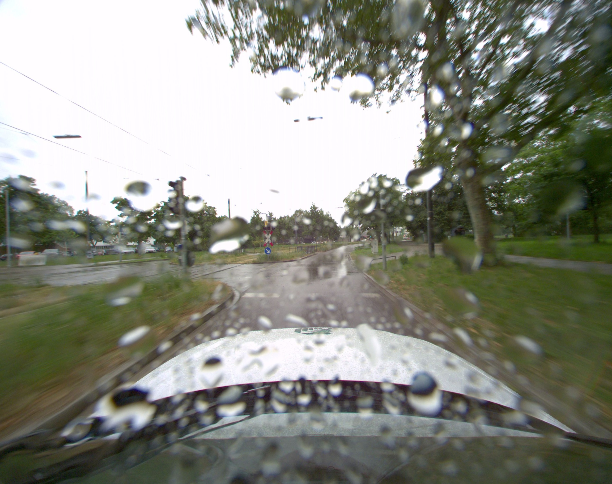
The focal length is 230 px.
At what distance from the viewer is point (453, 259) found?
9.92 meters

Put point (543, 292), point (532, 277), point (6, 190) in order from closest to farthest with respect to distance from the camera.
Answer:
point (543, 292), point (532, 277), point (6, 190)

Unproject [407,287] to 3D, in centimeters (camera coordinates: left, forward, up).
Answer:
(-287, 678, -136)

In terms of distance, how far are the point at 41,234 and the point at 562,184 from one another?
45.2 meters

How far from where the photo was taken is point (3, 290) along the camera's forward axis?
8075 millimetres

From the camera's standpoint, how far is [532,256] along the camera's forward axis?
10438 mm

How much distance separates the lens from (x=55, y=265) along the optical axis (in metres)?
22.6

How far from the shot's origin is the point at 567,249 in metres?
10.8

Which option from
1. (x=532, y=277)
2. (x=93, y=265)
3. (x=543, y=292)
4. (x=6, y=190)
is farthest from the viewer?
(x=6, y=190)

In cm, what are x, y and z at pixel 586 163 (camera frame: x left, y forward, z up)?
(-1660, 1374, 459)

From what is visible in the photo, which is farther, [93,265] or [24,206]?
[24,206]

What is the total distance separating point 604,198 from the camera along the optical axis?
559 inches

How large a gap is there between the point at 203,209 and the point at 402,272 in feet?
128

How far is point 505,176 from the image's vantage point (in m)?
27.6

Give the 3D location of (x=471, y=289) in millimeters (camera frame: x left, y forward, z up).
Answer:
(-3915, 5565, -1167)

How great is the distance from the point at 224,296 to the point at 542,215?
20731 millimetres

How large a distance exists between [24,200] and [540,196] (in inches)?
1760

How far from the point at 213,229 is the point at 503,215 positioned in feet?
152

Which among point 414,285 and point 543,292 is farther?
point 414,285

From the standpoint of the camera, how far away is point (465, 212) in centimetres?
3025

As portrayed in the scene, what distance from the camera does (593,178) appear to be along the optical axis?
544 inches

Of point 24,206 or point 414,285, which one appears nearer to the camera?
point 414,285

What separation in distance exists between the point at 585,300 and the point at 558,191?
14.9 m
